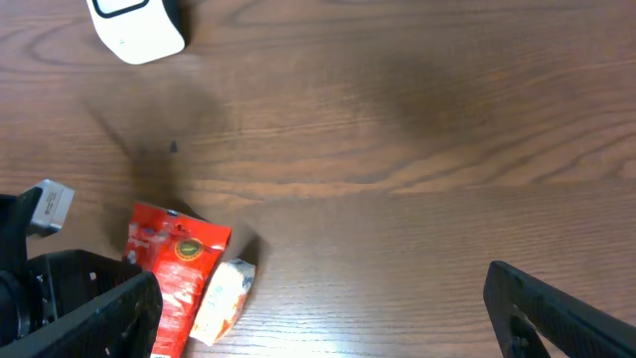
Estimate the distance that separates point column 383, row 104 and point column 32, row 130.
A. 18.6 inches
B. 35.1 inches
A. 18.6 inches
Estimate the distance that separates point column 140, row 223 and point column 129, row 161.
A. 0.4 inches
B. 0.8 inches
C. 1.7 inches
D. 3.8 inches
D. 3.8 inches
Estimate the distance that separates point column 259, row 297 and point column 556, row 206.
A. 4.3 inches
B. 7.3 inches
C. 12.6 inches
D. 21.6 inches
C. 12.6 inches
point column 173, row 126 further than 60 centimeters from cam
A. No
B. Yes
A. No
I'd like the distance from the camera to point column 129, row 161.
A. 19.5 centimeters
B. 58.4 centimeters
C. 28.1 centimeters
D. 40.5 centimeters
D. 40.5 centimeters
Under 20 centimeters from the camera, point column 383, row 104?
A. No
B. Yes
A. No
